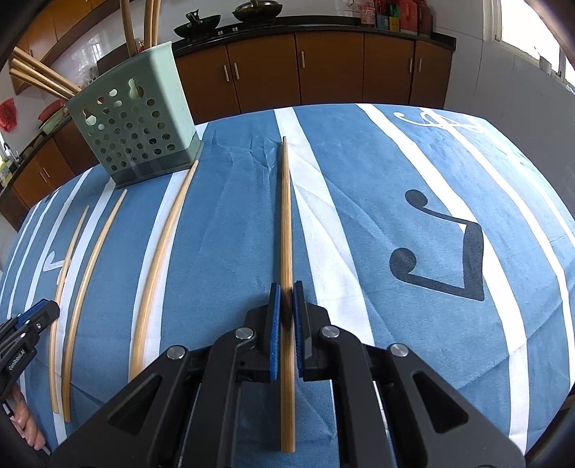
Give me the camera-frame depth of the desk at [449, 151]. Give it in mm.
About 213 millimeters.
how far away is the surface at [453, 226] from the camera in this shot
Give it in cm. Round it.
Maybe 15 centimeters.
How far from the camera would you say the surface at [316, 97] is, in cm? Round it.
The depth is 118 centimeters.
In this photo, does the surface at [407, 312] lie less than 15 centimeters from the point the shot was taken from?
Yes
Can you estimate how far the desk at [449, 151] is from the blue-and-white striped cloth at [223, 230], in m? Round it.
The distance is about 0.28 meters.
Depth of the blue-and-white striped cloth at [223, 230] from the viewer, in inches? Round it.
Its depth is about 6 inches.
